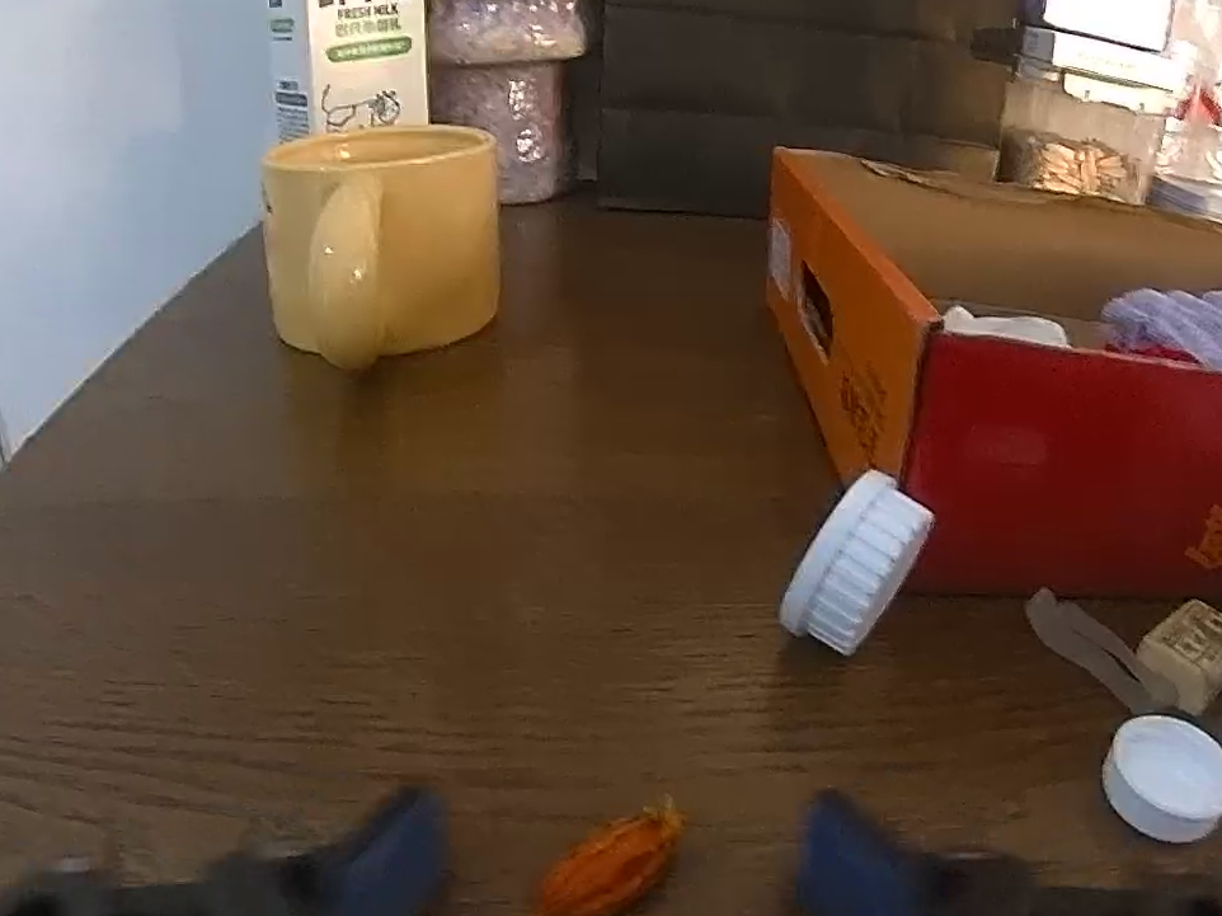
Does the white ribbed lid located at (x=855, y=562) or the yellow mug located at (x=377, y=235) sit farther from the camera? the yellow mug
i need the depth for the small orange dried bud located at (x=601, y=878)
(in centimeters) around 15.4 cm
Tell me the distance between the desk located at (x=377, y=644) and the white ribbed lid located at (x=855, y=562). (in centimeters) around 10.9 cm
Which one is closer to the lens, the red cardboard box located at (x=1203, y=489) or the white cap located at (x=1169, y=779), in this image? the white cap
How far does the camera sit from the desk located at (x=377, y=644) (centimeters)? around 21.6 cm
